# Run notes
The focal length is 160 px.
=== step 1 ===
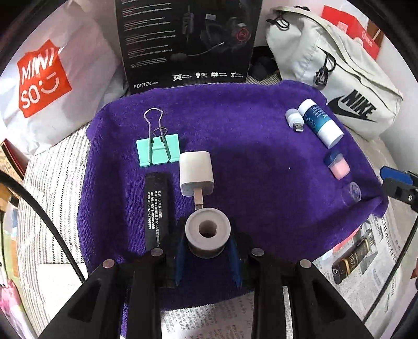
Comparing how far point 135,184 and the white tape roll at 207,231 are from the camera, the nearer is the white tape roll at 207,231.
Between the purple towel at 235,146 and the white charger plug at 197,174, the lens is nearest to the white charger plug.
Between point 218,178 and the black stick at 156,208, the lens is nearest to the black stick at 156,208.
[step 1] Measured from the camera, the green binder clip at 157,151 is 5.7 in away.
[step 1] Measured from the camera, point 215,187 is 5.7 in away.
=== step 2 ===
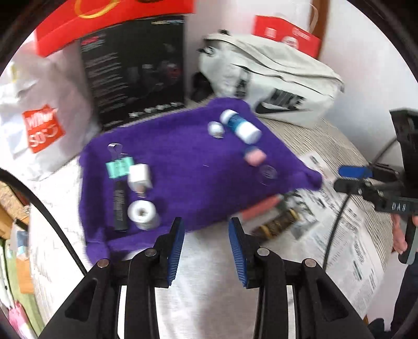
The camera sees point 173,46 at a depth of 9.0 in.
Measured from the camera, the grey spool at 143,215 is 6.9 in away.
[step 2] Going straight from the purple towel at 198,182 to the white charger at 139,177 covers 3.3 in.
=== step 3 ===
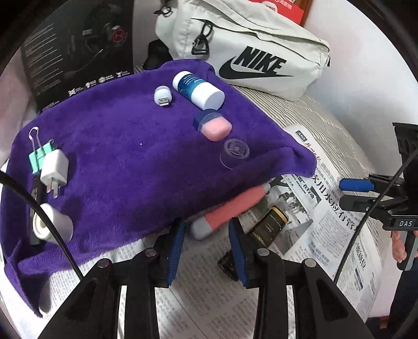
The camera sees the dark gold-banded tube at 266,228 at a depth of 5.1 in.
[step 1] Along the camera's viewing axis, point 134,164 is 5.9 in out.
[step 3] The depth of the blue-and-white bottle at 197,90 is 6.9 in.
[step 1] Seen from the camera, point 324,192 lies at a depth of 5.8 in.
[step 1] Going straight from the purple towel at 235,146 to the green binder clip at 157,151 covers 3.2 in.
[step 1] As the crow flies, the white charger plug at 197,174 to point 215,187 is 1.2 in.
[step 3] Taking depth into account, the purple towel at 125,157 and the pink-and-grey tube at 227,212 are 4.4 in apart.
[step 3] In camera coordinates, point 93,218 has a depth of 4.4 in.
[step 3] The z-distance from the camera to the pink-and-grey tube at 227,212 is 5.0 in.
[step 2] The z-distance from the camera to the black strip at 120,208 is 7.5 in.
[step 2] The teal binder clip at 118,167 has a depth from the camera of 8.9 in.
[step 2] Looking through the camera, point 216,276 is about 6.5 in away.
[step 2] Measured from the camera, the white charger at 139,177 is 8.0 in away.
